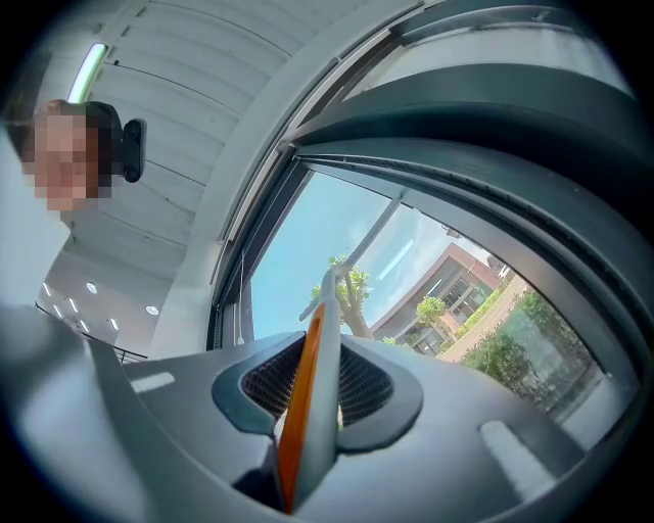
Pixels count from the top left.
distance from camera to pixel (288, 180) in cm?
47.6
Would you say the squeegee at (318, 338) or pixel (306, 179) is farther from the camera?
pixel (306, 179)
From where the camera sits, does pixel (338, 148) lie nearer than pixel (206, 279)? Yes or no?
yes
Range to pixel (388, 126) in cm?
12.1
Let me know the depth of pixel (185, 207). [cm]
115.3
